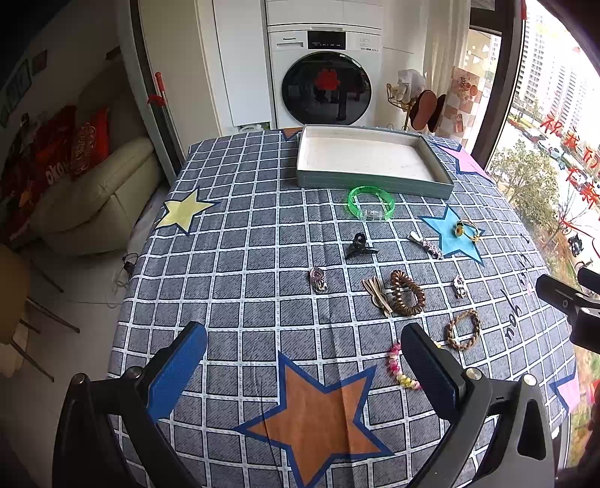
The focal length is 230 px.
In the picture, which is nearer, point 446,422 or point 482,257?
point 446,422

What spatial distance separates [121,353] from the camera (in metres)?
0.222

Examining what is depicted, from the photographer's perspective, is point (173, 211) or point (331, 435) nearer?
point (331, 435)

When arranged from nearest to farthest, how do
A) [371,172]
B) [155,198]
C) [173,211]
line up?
[173,211]
[371,172]
[155,198]

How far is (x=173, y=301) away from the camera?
27.1 centimetres

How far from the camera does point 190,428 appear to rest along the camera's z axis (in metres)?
0.178

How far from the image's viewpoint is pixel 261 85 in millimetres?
1011

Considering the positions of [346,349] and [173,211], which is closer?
[346,349]

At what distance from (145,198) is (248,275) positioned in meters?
1.058

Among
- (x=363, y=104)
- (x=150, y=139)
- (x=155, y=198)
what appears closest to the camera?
(x=150, y=139)

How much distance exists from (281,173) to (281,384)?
0.355m

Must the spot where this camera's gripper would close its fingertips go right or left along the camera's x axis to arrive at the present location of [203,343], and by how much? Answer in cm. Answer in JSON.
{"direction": "left", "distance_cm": 4.8}

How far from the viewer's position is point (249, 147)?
496 millimetres

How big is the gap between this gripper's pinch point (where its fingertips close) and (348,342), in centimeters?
13.0

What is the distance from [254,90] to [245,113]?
0.161 metres

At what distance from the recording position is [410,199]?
1.211 ft

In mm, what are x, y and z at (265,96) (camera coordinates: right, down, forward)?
(-208, -906, 1070)

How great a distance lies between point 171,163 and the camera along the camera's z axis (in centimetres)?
102.3

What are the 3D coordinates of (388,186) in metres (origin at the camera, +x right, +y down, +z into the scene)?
(0.147, -0.120, 0.366)

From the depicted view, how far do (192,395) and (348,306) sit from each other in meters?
0.207

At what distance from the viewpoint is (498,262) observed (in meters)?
0.284

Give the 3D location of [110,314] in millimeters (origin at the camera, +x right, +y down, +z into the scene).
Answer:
(-927, 278, 805)

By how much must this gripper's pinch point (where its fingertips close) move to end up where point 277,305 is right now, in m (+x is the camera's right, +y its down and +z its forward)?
(-0.029, 0.022, 0.137)

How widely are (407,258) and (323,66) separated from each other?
116.3cm

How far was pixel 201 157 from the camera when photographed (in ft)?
1.599

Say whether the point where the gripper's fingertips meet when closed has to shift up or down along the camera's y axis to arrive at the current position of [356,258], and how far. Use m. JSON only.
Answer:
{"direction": "up", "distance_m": 0.032}

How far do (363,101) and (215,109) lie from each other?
2.633ft
